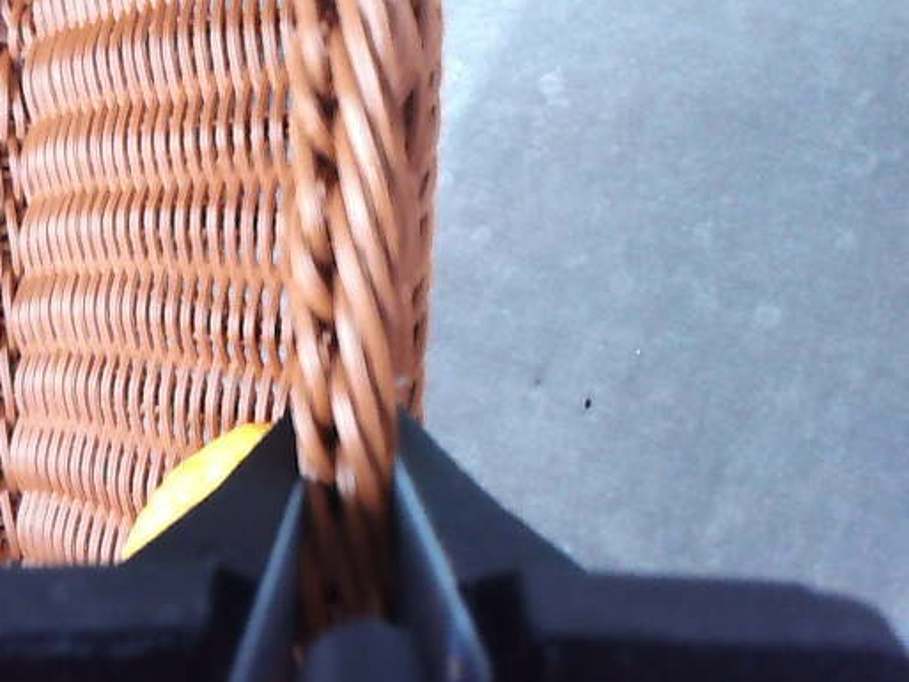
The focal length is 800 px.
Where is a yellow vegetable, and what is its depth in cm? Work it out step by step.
Pixel: (206, 468)
Opposite edges: (129, 533), (260, 424)
Size in the image = √((260 - 129)² + (533 - 424)²) = 170 px
Actual size ≈ 3.6 cm
Depth = focal length × actual size / size in the image = 800 × 3.6 / 170 = 16.9 cm
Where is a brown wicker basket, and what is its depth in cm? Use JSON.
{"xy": [107, 140], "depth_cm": 22.8}
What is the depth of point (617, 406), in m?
0.354
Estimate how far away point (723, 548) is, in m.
0.318
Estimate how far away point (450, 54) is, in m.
0.467
